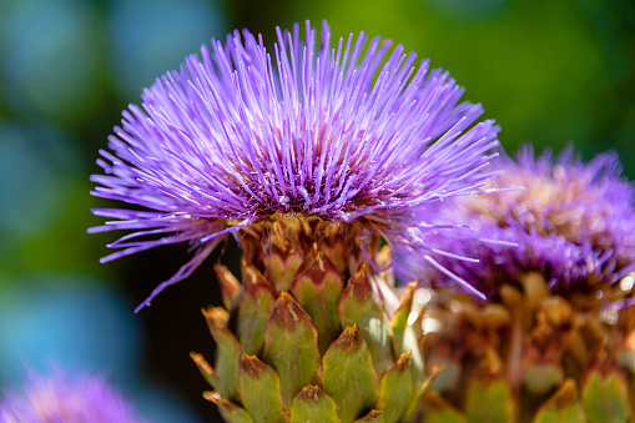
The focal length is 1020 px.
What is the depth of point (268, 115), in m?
0.228
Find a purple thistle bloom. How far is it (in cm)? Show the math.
Position in the image: (290, 142)
Endpoints: (95, 176), (492, 124)
Size in pixels = √((492 - 95)² + (176 - 124)²) = 400 px
True size ≈ 8.7 cm
Distance = focal length × true size / size in pixels = 1020 × 8.7 / 400 = 22.2 cm
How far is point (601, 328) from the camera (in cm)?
26.1
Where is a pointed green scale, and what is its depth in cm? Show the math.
Position in the image: (292, 347)
Endpoints: (285, 292), (290, 404)
Size in pixels = √((290 - 285)² + (404 - 292)²) = 112 px
True size ≈ 2.3 cm
Distance = focal length × true size / size in pixels = 1020 × 2.3 / 112 = 20.9 cm
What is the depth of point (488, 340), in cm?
26.3
